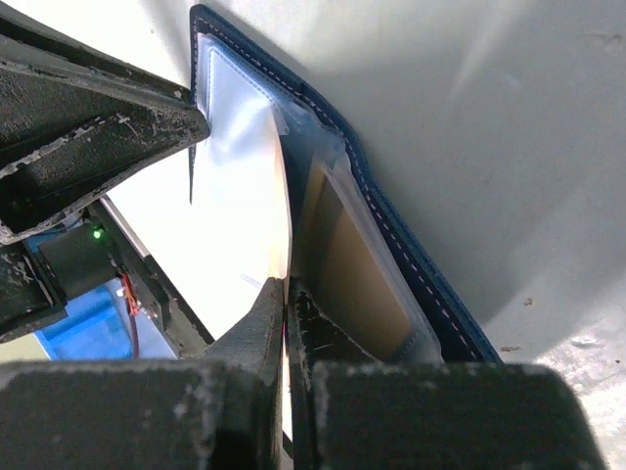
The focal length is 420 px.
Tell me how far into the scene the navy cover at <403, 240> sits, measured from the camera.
About 11.4 centimetres.
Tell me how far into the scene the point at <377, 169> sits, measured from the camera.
About 11.8 centimetres.
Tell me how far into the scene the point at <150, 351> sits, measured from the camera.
About 50.1 centimetres.
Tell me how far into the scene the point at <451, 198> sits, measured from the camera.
About 10.5 centimetres.
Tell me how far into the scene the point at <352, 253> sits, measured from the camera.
About 12.6 centimetres.
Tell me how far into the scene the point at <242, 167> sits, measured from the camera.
About 16.2 centimetres.
